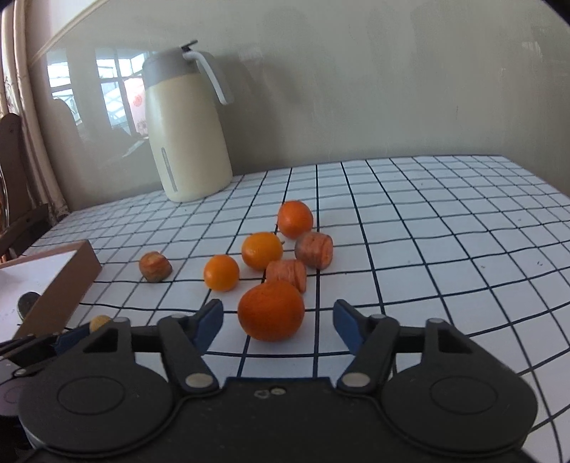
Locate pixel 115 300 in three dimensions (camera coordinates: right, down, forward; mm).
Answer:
(-173, 61, 238)

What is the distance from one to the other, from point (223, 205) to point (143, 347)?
1.096 ft

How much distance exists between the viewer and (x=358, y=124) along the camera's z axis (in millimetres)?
465

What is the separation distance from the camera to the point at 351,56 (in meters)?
0.398

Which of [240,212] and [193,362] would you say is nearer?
[193,362]

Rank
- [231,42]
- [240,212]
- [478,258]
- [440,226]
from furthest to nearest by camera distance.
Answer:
[231,42] > [240,212] > [440,226] > [478,258]

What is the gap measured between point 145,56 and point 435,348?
26.31 inches

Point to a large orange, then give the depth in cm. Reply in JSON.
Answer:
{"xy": [271, 310], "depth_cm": 15.2}

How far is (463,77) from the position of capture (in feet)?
1.202

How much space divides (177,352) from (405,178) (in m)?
0.392

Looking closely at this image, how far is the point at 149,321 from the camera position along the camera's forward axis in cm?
20.5

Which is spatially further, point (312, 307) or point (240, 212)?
point (240, 212)

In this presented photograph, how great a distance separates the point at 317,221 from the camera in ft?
0.992

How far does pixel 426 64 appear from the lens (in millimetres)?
375

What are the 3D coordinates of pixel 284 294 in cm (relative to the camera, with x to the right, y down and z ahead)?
(0.3, 3.1, 15.8)

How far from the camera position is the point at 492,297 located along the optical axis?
0.495 ft

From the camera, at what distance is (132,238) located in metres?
0.364

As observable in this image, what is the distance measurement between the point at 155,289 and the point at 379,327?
22.6cm
